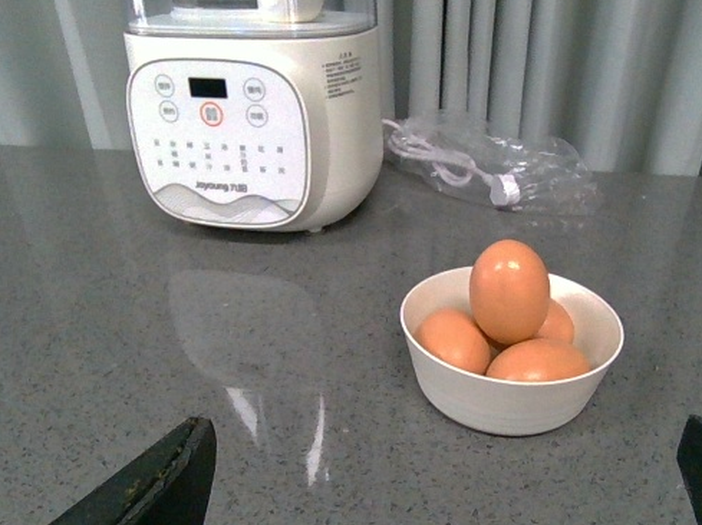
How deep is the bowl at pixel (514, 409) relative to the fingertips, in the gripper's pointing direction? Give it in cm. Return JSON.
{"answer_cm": 13.7}
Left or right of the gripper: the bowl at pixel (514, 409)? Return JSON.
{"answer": "right"}
